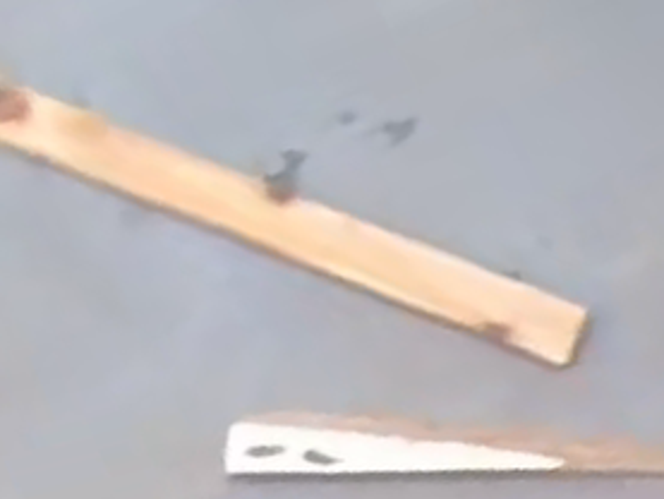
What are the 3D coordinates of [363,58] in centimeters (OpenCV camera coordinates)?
(2.5, -15.2, 142.7)

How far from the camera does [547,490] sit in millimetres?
1303

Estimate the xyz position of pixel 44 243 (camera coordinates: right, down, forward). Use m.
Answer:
(-0.220, -0.005, 1.364)

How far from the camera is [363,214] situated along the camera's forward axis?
1.39 meters

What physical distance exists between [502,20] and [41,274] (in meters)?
0.42

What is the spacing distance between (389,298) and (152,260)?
182 millimetres

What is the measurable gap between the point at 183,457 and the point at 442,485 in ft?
0.63

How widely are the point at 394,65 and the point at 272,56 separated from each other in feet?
0.32

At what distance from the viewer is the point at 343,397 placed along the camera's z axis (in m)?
1.33

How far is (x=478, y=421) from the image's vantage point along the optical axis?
1.32 m

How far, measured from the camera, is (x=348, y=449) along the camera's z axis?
1.32 metres

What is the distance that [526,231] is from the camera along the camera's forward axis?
4.625 feet

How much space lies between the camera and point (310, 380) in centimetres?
133.1

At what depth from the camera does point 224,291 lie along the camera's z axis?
4.406 feet

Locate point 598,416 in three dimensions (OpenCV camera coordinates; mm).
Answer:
(197, 123, 1318)

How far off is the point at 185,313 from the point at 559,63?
0.36 metres

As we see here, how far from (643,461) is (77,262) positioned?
449 mm

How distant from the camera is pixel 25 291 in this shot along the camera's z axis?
4.448 ft
